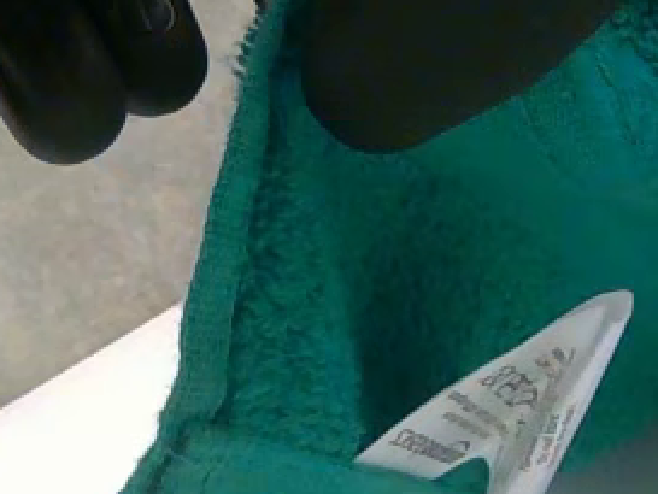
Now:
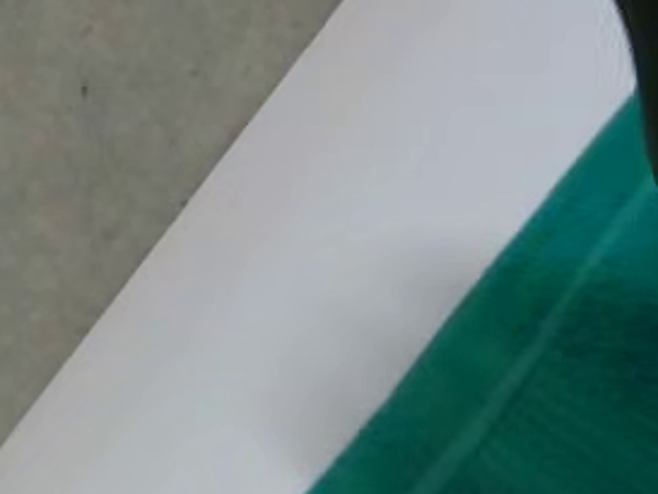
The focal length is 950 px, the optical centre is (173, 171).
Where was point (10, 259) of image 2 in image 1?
[118, 221]
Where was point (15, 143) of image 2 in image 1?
[163, 121]
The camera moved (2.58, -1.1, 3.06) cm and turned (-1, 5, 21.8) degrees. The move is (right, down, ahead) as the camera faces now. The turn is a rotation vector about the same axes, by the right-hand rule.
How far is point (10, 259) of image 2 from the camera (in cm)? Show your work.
Match in image 1: (118, 221)
Lens distortion: small
With the camera's turn undone = (118, 221) rotated by (1, -5, -21.8) degrees = (56, 238)
Shift in x = 56 - 10 = 46 px
Pixels from centre = 56 - 173 = -117 px
Depth = (focal length * move right - pixels from centre * move ahead) / shift = (950 * 2.58 - (-117) * 3.06) / 46 = (2451 - (-358.02)) / 46 = 2809.02 / 46 = 61.1 cm
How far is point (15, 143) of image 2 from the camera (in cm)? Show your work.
Match in image 1: (163, 121)
Lens distortion: small
With the camera's turn undone = (163, 121) rotated by (1, -5, -21.8) degrees = (61, 127)
Shift in x = 61 - 15 = 46 px
Pixels from centre = 61 - 173 = -112 px
Depth = (focal length * move right - pixels from centre * move ahead) / shift = (950 * 2.58 - (-112) * 3.06) / 46 = (2451 - (-342.72)) / 46 = 2793.72 / 46 = 60.7 cm
